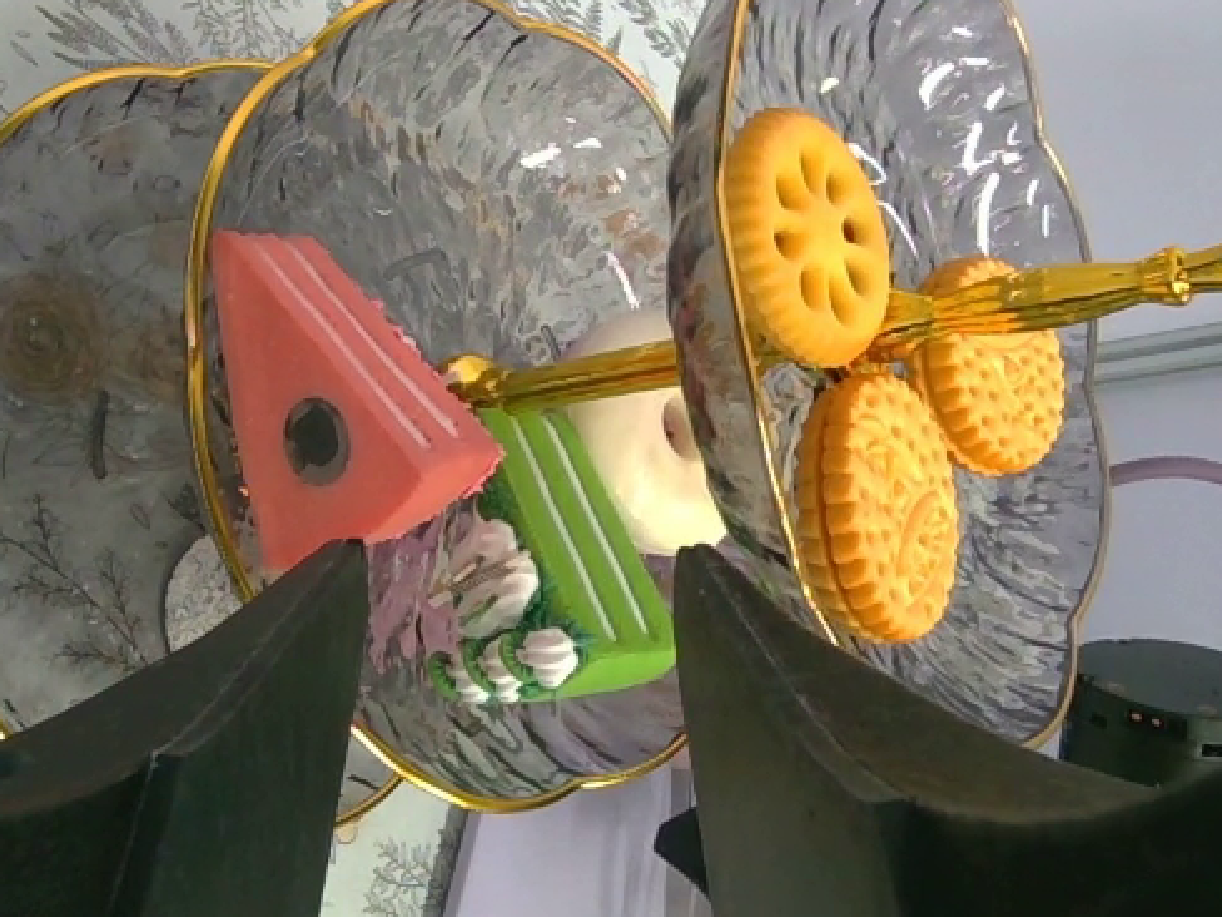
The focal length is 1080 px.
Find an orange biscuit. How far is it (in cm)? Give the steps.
Location: (875, 474)
Opposite edges: (877, 374), (877, 640)
Size in pixels = 640 - 374 = 266 px
True size ~ 4.6 cm
Depth = focal length * true size / size in pixels = 1080 * 4.6 / 266 = 18.7 cm
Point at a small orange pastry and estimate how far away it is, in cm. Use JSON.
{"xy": [987, 379], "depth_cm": 22.1}
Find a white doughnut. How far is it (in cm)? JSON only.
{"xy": [632, 429], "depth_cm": 28.3}
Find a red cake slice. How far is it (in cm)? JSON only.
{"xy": [366, 449], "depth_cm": 20.9}
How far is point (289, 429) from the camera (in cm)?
21.7
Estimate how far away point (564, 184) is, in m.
0.304
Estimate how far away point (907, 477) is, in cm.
19.2
